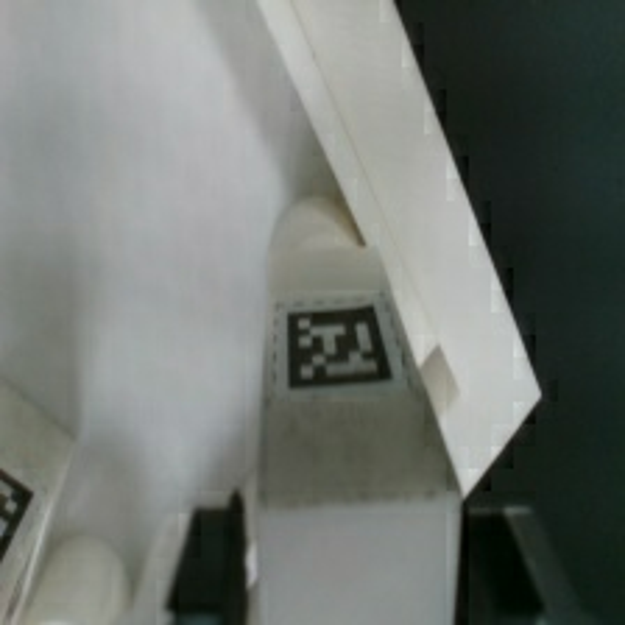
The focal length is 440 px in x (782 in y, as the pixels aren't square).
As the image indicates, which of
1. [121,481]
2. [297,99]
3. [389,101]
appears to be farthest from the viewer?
[121,481]

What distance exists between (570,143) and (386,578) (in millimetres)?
129

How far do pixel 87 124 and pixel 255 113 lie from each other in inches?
2.03

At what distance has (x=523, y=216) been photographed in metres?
0.159

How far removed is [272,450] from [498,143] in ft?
0.378

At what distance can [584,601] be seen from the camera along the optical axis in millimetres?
200

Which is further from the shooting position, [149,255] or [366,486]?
[149,255]

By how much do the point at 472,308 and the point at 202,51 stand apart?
0.308 feet

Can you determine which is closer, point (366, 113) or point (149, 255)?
point (366, 113)

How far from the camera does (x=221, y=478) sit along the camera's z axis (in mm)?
168

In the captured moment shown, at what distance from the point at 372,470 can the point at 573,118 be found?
4.96 inches

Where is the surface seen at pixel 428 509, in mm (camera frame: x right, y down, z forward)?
(16, 17, 65)

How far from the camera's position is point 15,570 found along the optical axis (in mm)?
124

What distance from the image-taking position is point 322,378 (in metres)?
0.085

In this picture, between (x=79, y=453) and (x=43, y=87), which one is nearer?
(x=43, y=87)

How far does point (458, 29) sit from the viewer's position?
143 mm

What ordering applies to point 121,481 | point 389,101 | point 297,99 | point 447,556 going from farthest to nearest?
point 121,481
point 297,99
point 389,101
point 447,556

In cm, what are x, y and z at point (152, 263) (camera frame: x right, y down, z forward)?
(-5.5, -0.8, 14.9)

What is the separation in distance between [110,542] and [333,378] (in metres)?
0.126

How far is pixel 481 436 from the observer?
144 millimetres

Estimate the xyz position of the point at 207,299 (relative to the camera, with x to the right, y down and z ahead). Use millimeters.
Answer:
(-38, -1, 153)

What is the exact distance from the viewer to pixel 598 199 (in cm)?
16.0

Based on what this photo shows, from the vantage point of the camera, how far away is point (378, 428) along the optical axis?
7.6 cm
